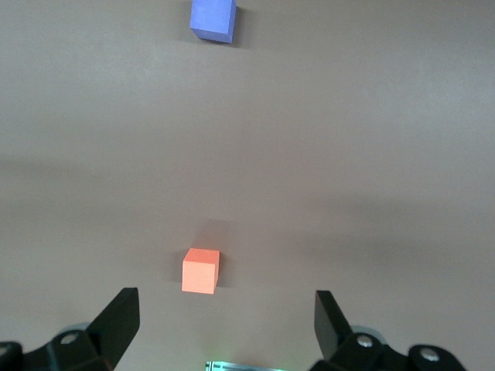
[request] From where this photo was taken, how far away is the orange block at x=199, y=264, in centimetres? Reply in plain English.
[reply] The depth is 55.2 cm.
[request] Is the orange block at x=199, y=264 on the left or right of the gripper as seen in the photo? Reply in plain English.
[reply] Left, that's it.
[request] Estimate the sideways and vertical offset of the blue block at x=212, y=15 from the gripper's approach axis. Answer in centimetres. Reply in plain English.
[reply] Shift 4.3 cm left and 28.4 cm up.
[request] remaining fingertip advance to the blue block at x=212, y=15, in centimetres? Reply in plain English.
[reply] 32.3 cm.
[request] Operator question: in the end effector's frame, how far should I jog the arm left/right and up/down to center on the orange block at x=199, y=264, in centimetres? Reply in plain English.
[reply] Go 7.7 cm left and 12.9 cm down.
